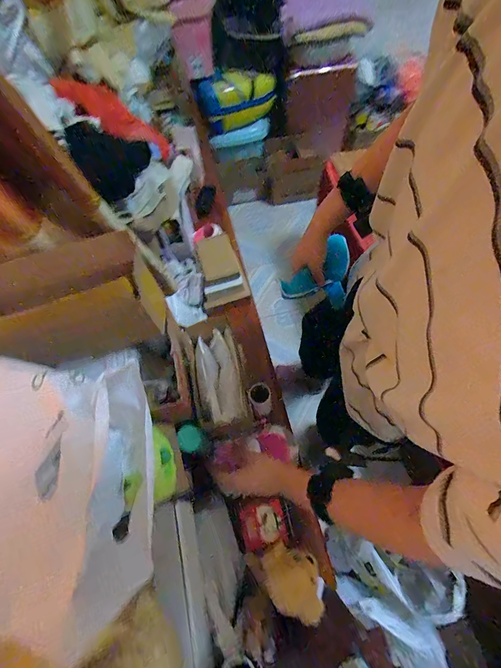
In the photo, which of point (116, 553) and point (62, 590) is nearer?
point (62, 590)

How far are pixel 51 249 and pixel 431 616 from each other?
1.167 meters

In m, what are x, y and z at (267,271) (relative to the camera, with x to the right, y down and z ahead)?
(0.046, -0.166, 0.853)

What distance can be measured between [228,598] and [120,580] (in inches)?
9.58

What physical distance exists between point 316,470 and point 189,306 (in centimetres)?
48.6

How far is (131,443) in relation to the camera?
0.398 m

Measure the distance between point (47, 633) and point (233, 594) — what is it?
0.298m

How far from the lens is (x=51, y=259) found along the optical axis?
0.473 meters

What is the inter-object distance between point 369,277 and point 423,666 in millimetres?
1023

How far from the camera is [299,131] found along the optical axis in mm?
591

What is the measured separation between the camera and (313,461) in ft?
2.235

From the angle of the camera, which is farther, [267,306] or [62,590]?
[267,306]

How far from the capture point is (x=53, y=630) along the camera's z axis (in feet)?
1.003

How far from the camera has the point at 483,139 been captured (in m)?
0.178

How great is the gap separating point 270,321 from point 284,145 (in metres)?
0.435

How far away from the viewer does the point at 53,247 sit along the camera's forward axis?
471mm

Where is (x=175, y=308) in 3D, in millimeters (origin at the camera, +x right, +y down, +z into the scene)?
(-189, -65, 807)

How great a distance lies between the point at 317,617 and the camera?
0.493 meters

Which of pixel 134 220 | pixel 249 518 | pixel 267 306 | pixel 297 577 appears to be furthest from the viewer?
pixel 267 306

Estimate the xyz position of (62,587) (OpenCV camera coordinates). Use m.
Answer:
(-0.192, 0.258, 0.325)

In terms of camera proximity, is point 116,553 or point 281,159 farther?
point 281,159

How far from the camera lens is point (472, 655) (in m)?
0.803

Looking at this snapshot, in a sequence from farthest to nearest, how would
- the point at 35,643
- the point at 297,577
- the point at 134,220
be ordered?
1. the point at 134,220
2. the point at 297,577
3. the point at 35,643
